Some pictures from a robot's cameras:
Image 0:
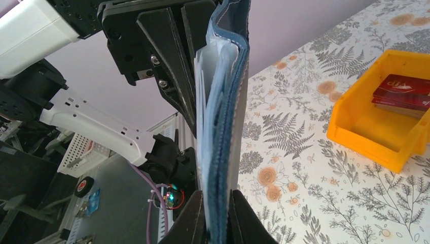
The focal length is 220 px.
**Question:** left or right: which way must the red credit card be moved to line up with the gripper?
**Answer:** Left.

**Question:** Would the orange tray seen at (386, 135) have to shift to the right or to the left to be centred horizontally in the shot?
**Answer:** Left.

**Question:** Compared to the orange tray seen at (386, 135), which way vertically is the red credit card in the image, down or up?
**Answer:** Up.

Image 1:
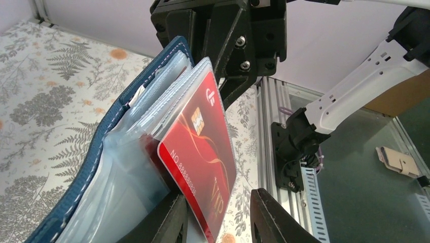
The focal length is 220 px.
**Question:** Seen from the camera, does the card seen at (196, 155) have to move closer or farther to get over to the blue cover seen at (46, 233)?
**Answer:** Closer.

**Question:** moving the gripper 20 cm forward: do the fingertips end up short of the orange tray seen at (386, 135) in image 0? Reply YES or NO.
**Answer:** YES.

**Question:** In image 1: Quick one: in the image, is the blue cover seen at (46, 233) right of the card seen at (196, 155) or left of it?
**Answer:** Left.

